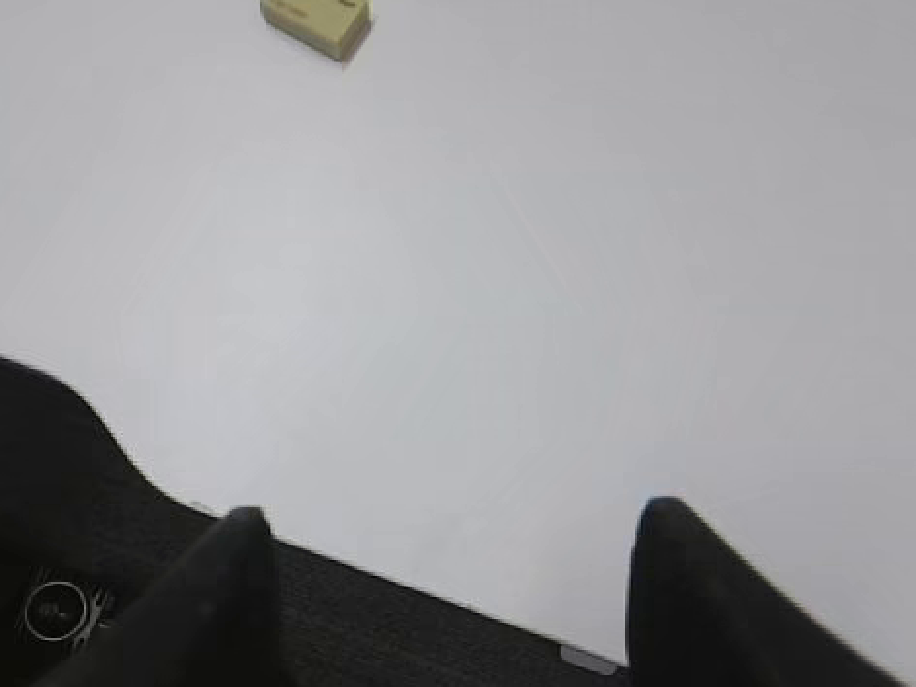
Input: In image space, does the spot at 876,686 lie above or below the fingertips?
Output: Below
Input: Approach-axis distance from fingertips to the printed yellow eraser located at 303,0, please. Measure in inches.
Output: 10.0 inches
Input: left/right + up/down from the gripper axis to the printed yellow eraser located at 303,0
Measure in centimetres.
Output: Left: 4.9 centimetres; up: 5.3 centimetres
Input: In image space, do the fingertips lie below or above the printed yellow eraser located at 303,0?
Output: Below
